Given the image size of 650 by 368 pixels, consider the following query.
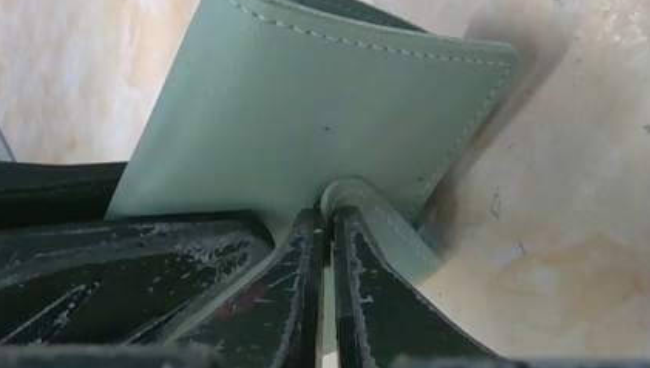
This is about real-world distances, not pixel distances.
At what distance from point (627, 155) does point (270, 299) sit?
0.267 ft

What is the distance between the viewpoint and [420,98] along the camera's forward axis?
0.445 feet

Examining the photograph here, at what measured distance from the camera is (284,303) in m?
0.092

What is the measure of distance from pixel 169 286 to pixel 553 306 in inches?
3.26

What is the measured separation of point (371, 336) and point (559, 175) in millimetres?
80

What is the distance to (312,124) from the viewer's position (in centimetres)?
13.2

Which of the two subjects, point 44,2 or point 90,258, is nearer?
point 90,258

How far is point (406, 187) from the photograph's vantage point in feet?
0.504

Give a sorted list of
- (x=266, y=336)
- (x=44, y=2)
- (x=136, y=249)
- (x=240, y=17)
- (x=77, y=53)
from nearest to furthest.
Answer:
(x=266, y=336) → (x=240, y=17) → (x=136, y=249) → (x=77, y=53) → (x=44, y=2)

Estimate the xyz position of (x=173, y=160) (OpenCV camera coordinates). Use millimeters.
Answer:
(-29, -5, 132)

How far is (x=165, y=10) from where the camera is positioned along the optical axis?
0.933 feet

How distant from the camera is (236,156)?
0.133m

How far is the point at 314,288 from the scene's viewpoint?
10.0cm

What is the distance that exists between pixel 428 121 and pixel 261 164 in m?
0.036

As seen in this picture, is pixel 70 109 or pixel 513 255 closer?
pixel 513 255

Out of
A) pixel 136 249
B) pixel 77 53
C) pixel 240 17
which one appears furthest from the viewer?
pixel 77 53

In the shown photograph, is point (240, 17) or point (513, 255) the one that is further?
point (513, 255)

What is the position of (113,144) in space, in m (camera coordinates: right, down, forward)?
(-0.102, -0.020, 0.327)

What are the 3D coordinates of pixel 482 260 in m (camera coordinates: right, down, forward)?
(0.038, 0.018, 0.161)

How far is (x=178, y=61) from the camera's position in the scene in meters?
0.125

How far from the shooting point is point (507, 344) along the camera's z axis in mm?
156

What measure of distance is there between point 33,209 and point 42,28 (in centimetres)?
30.5
